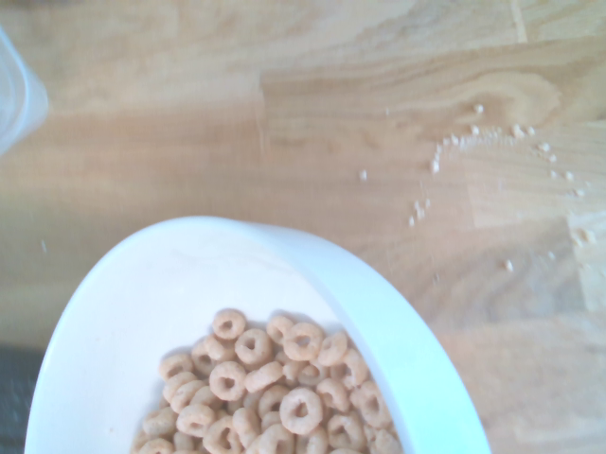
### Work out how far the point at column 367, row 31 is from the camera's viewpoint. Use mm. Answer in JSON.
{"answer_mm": 313}

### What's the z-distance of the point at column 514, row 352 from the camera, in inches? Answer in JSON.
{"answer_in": 11.3}

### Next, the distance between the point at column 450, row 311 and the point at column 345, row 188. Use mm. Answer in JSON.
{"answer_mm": 81}

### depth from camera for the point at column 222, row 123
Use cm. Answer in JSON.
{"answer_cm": 29.7}

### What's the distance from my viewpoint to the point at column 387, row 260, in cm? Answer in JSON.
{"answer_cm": 29.0}

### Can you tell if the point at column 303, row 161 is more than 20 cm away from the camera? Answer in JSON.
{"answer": true}

